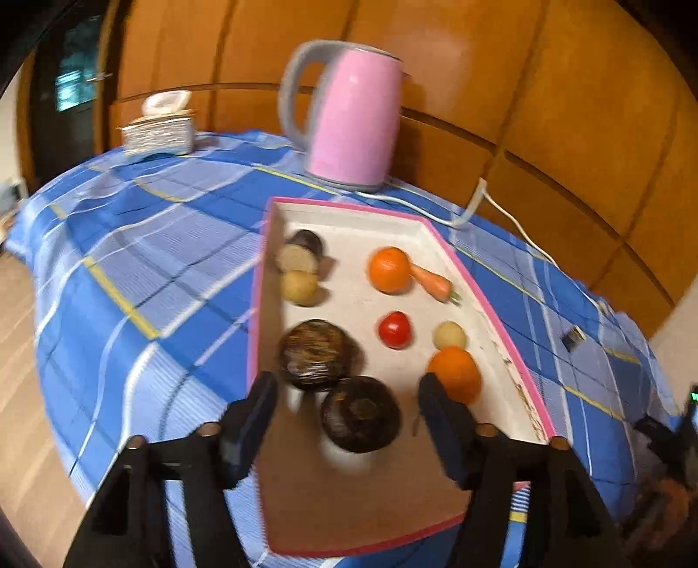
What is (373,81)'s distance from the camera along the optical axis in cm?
28.4

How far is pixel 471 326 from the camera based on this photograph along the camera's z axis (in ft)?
0.755

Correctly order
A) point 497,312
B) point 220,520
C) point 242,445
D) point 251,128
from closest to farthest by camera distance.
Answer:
1. point 220,520
2. point 242,445
3. point 497,312
4. point 251,128

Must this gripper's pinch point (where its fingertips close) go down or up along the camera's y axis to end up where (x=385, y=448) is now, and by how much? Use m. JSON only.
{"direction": "down", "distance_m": 0.049}

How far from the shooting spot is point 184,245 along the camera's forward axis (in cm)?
23.2

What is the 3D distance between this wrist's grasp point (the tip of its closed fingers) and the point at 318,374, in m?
0.022

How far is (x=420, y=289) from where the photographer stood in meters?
0.256

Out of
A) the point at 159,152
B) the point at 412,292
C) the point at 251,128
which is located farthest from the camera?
the point at 251,128

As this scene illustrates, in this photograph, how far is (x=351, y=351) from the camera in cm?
15.7

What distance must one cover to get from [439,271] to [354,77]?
299 mm

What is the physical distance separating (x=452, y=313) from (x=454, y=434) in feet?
0.623

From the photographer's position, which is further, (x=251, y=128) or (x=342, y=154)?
(x=251, y=128)

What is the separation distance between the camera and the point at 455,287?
256 millimetres

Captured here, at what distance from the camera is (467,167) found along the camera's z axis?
0.464 metres

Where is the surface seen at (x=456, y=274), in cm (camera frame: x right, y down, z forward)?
(11.3, -3.1, 25.7)

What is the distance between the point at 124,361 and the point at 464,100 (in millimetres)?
640

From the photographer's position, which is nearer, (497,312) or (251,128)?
(497,312)

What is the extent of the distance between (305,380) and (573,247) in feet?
2.128

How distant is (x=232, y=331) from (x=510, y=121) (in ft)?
1.933

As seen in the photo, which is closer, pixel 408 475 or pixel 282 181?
pixel 408 475

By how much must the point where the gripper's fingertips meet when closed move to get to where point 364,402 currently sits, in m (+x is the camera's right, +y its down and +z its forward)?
(0.010, 0.016, 0.002)

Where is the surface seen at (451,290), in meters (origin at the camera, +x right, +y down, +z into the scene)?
(0.099, -0.013, 0.240)

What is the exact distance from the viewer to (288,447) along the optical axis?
0.422 feet

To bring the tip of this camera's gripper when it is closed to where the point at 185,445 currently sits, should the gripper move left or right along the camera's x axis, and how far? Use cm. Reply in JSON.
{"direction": "left", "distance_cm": 4.5}

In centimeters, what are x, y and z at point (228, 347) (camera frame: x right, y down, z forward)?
(-7.8, 2.8, 16.4)

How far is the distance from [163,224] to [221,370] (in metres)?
0.216

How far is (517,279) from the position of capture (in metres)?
0.353
